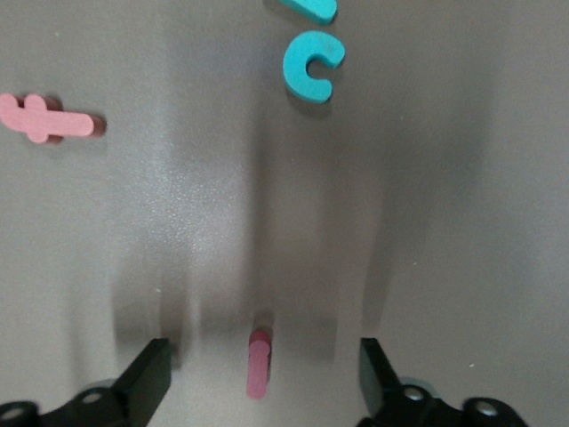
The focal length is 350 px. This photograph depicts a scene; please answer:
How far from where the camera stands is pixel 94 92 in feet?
0.43

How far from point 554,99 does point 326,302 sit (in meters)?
0.13

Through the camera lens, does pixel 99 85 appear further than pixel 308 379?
No

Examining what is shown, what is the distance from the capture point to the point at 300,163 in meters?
0.14

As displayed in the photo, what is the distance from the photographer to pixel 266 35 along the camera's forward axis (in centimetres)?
13.2

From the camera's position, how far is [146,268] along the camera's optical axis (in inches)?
5.59

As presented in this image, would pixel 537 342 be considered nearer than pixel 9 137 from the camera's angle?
No

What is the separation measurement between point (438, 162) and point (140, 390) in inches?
5.72

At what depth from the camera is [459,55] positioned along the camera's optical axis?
13.9 cm

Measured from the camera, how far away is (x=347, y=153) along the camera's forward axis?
14.1 cm

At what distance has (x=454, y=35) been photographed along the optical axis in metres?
0.14

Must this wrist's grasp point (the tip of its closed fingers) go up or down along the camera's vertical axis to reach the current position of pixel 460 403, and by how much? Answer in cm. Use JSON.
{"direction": "down", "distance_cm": 2.6}

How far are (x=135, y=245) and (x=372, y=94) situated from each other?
114mm

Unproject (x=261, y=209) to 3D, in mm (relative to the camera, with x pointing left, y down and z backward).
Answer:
(10, -3, -142)

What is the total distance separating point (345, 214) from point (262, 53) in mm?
72

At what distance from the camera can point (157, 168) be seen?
13.6 centimetres

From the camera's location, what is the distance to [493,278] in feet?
0.51

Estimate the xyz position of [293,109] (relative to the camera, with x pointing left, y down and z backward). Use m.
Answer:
(-0.003, -0.043, -0.137)

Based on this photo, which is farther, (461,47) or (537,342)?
(537,342)

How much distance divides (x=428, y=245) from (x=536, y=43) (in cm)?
9.4

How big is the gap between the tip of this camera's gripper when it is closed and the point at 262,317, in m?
0.03

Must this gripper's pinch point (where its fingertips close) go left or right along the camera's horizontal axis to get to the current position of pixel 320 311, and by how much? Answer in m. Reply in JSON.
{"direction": "right", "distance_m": 0.025}

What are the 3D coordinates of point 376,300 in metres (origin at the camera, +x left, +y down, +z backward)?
(-0.039, 0.036, -0.151)

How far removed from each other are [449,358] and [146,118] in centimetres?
16.8

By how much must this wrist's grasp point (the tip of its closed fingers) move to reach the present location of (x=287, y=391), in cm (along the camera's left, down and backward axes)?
(-1.0, 1.7, 0.9)
